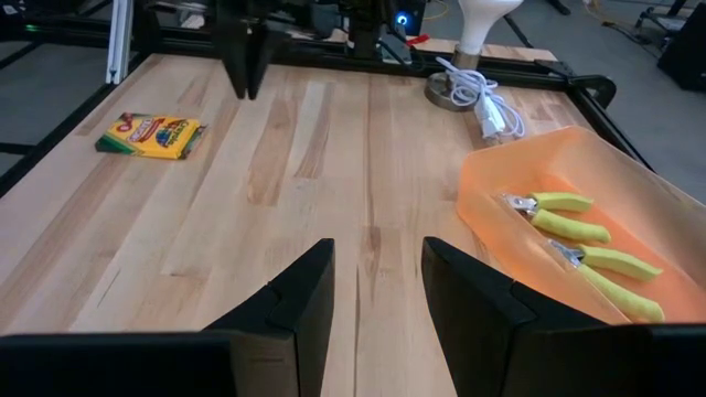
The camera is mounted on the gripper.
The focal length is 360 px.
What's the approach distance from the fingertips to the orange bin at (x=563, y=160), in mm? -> 329 mm
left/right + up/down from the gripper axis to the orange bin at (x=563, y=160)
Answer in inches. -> 9.8 in to the right / 2.3 in down
